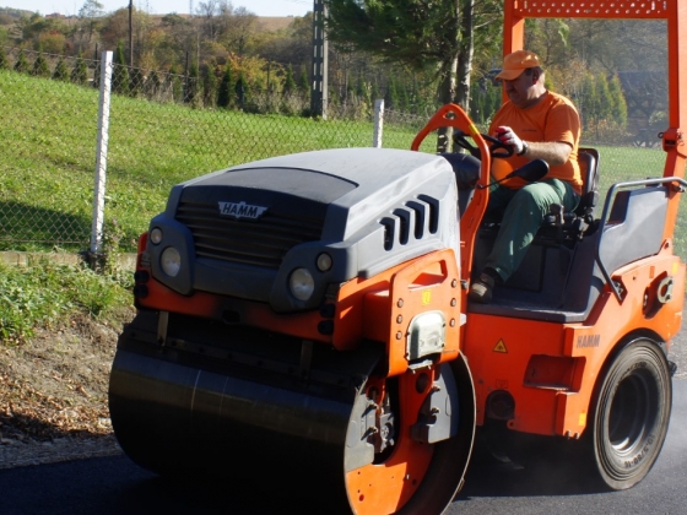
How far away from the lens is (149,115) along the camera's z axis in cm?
1331

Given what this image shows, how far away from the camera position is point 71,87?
12992 mm

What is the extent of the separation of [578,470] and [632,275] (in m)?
1.03

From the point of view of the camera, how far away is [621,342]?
5.35 metres

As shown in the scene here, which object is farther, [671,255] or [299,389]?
[671,255]

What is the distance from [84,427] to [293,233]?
7.51ft

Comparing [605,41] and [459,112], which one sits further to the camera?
[605,41]

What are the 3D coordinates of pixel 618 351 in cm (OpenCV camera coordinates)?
(140, 48, 531)

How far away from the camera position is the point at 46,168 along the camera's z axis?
9794mm

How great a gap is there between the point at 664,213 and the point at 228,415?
2.99m

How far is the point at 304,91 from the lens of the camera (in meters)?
21.3

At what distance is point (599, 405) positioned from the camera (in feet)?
17.0

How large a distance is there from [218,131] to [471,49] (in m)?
4.46

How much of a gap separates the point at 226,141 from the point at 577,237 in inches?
314

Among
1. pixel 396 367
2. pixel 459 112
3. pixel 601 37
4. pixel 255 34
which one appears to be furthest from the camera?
pixel 255 34

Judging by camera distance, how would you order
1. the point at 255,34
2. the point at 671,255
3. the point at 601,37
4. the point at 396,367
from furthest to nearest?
the point at 255,34 > the point at 601,37 > the point at 671,255 > the point at 396,367

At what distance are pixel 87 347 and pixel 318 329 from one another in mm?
3165

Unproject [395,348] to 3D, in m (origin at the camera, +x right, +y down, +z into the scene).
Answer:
(0.19, 0.34, 3.87)

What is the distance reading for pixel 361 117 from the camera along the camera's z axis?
1577cm

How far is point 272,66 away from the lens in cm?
3623

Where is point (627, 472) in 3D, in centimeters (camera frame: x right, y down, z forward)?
(149, 113, 548)

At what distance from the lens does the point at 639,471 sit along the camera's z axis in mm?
5578

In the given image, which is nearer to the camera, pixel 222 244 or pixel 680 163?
pixel 222 244
